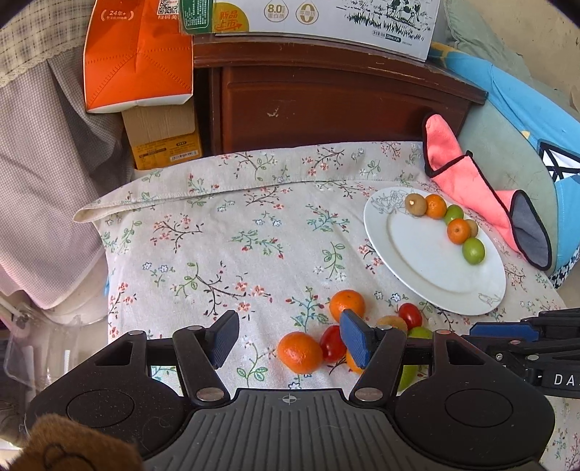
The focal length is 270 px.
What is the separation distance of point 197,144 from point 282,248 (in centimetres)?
30.9

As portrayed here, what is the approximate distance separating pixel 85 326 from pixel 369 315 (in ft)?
1.97

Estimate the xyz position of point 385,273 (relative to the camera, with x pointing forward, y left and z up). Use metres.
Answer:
(0.261, -0.095, -0.023)

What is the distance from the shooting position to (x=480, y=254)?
26.3 cm

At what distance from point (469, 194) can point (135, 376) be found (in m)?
0.48

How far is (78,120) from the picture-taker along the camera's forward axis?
0.27 meters

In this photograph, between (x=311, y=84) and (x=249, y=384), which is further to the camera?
(x=311, y=84)

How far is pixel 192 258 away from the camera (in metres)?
0.25

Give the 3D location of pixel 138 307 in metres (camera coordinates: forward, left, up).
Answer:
(0.207, 0.133, -0.049)

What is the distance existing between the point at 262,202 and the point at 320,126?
0.14 metres

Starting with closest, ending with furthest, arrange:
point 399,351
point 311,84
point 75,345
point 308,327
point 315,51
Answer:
point 399,351, point 308,327, point 315,51, point 311,84, point 75,345

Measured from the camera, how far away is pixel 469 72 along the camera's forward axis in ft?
1.18

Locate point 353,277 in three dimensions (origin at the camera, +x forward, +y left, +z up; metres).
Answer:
(0.252, -0.059, -0.025)

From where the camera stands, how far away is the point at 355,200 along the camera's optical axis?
1.090 ft

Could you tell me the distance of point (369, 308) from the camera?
0.760 ft

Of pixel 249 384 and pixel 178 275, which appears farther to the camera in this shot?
pixel 178 275

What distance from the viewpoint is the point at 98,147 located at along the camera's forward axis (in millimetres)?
338

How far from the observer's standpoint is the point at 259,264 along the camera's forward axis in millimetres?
254

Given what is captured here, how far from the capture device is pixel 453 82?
308mm

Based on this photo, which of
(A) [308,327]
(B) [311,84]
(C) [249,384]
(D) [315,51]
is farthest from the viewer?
(B) [311,84]

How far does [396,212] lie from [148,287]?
29.5 cm

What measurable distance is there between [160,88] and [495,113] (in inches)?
22.13
